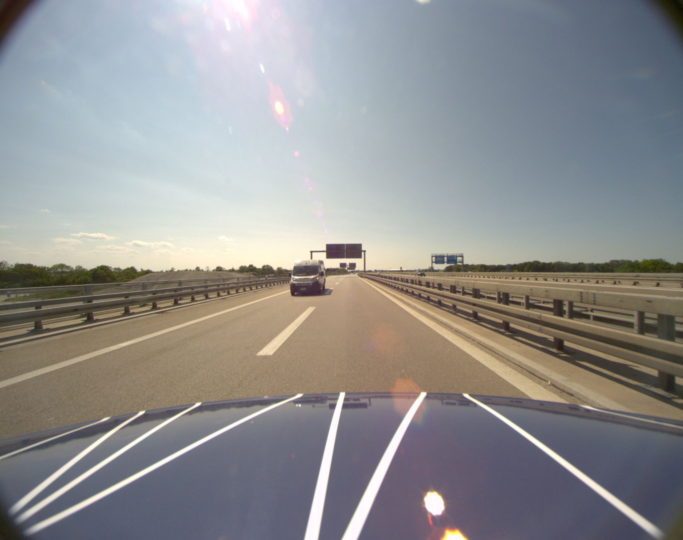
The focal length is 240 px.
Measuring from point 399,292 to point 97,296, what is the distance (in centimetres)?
1483

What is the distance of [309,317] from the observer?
8.86m

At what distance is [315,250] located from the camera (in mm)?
66386

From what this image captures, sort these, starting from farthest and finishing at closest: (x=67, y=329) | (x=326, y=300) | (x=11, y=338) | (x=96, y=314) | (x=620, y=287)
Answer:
1. (x=620, y=287)
2. (x=326, y=300)
3. (x=96, y=314)
4. (x=67, y=329)
5. (x=11, y=338)

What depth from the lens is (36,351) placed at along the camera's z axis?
571 centimetres

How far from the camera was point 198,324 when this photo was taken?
813 centimetres

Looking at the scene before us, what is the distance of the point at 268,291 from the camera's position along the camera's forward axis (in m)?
21.3

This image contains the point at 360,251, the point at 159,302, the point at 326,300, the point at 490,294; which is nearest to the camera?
the point at 490,294

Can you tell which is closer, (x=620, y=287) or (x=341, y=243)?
(x=620, y=287)

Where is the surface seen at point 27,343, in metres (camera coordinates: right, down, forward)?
(-7.91, 1.78, 6.02)

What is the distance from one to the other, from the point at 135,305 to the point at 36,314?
2.44 m

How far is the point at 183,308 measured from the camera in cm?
1155

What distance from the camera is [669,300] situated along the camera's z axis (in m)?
11.8

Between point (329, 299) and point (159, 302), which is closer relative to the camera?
point (159, 302)

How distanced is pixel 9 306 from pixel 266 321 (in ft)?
23.4

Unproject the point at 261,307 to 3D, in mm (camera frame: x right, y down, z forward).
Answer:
(-3973, 1687, 11721)

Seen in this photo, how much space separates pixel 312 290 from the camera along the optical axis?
15.5 meters

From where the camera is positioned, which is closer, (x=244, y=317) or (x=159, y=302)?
(x=244, y=317)

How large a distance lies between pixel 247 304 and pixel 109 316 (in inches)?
213

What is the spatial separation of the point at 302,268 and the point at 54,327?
1135 cm

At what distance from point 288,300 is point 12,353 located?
9.56m

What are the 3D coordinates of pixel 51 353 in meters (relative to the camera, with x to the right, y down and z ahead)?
(-6.69, 1.85, 5.51)

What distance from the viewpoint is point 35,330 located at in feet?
23.6
